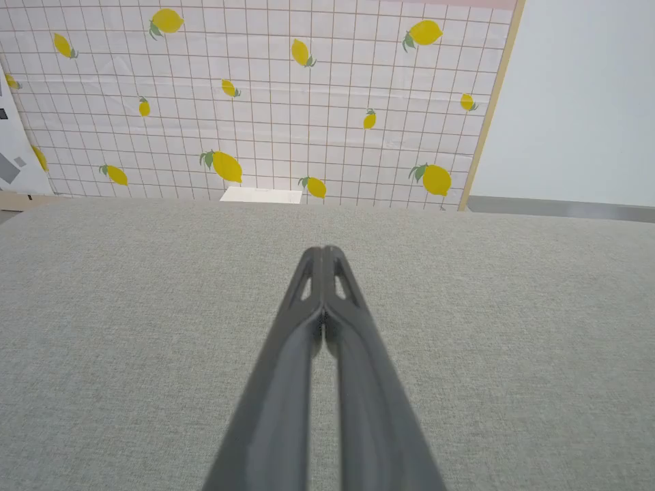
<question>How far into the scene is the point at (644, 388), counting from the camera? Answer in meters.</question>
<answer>Around 0.238 meters.</answer>
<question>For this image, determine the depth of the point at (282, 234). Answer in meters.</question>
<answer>Estimated at 0.364 meters.</answer>
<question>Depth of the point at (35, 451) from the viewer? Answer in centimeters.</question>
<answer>Roughly 17.9 centimeters from the viewpoint.</answer>
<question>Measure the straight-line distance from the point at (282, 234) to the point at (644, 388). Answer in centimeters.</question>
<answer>Estimated: 31.7 centimeters.</answer>
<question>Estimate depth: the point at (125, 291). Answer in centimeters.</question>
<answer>27.9 centimeters.</answer>
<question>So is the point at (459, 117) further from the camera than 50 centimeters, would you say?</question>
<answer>Yes</answer>
